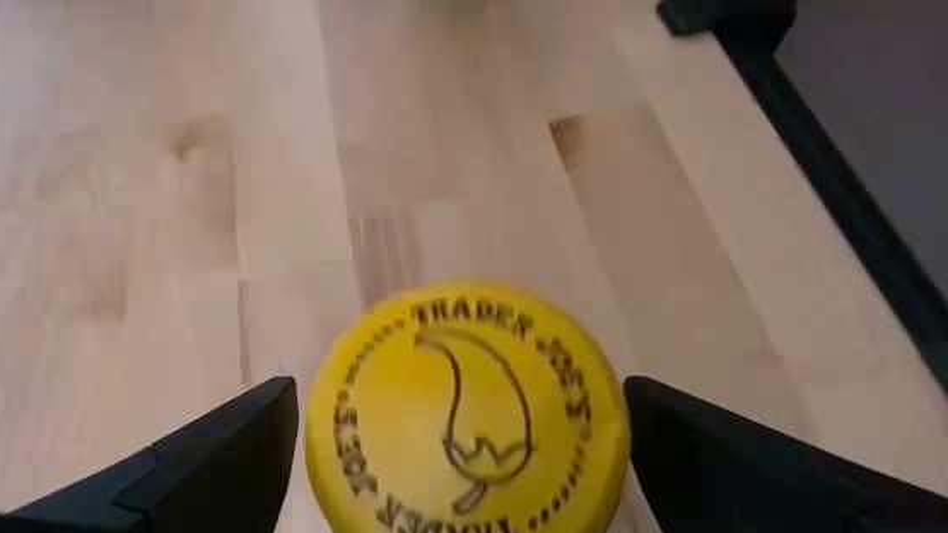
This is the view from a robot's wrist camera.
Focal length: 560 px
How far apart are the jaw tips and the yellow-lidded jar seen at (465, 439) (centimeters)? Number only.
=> 3.2
